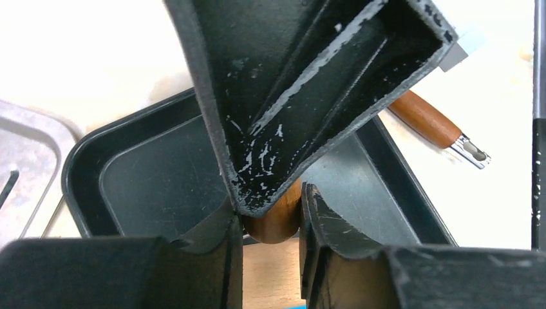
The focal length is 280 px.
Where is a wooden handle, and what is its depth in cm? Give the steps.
Location: (414, 111)
Endpoints: (416, 131), (434, 108)
Span in pixels = sqrt((434 - 416)^2 + (131 - 108)^2) = 29 px
True span ≈ 2.5 cm
Depth = focal length * true span / span in pixels = 280 * 2.5 / 29 = 24.1 cm
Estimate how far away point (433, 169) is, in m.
0.263
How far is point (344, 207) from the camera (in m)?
0.242
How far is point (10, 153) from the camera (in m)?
0.212
